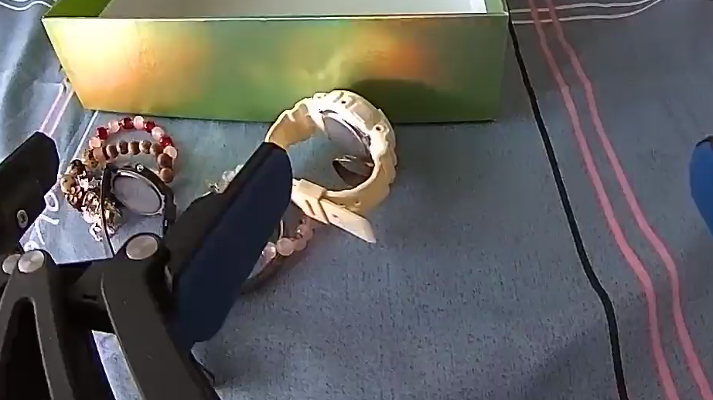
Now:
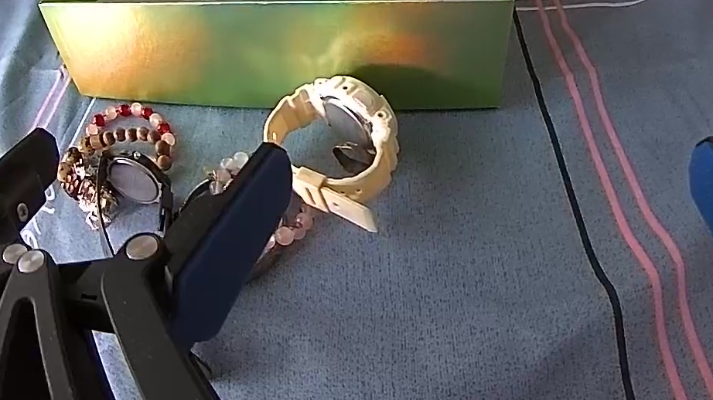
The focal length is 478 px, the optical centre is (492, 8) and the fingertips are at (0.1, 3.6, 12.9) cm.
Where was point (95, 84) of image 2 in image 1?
[98, 98]
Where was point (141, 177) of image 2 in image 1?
[145, 190]
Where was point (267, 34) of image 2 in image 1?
[267, 49]
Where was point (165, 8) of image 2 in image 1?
[167, 23]
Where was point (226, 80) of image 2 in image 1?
[227, 94]
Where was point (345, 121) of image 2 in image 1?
[344, 135]
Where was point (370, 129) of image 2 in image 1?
[368, 142]
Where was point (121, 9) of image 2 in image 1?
[124, 25]
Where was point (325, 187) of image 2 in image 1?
[325, 199]
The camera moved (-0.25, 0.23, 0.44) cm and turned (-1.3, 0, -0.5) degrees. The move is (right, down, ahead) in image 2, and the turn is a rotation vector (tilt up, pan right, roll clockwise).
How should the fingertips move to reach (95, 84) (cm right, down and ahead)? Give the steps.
Match in image 1: (98, 98)
Lens distortion: too large to triangulate
Depth ≈ 21.6 cm
Right of the camera ≈ -24.6 cm
Down from the camera ≈ 4.7 cm
From the fingertips = (right, down, depth) − fingertips = (-24.6, 4.7, 21.6) − (0.1, 3.6, 12.9) = (-24.7, 1.1, 8.7) cm
Between the fingers? no
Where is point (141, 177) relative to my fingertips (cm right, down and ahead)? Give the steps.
Match in image 1: (145, 190)
Lens distortion: too large to triangulate
Depth ≈ 17.4 cm
Right of the camera ≈ -17.0 cm
Down from the camera ≈ 8.2 cm
From the fingertips = (right, down, depth) − fingertips = (-17.0, 8.2, 17.4) − (0.1, 3.6, 12.9) = (-17.1, 4.6, 4.5) cm
Between the fingers? no
